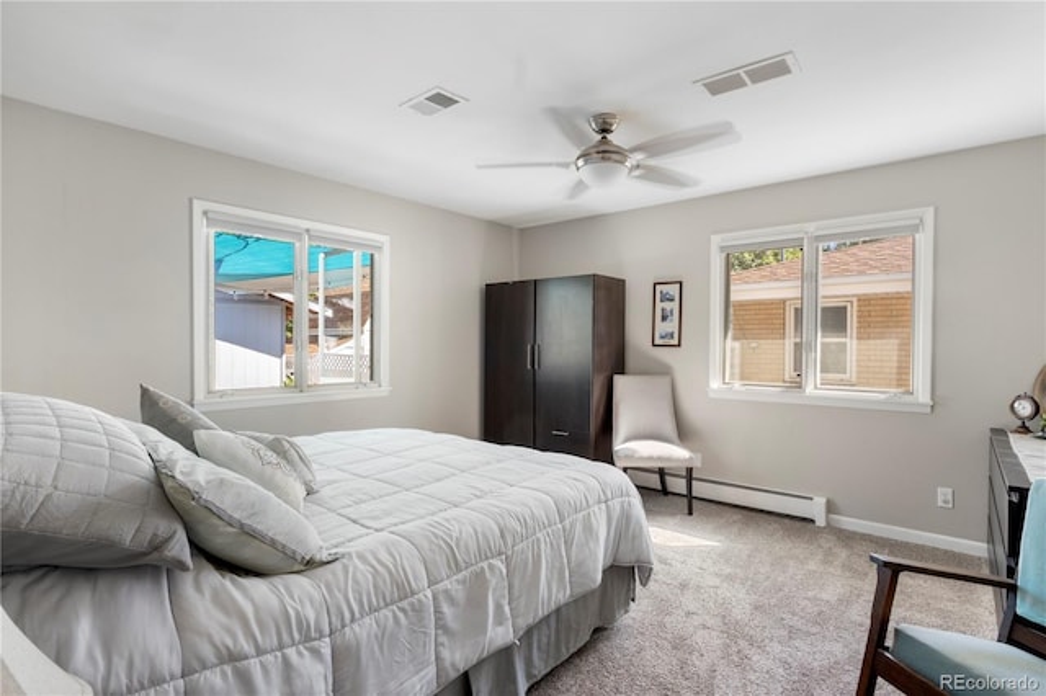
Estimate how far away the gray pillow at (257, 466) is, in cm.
164.8
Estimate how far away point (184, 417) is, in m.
1.82
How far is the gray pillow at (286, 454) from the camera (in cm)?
198.6
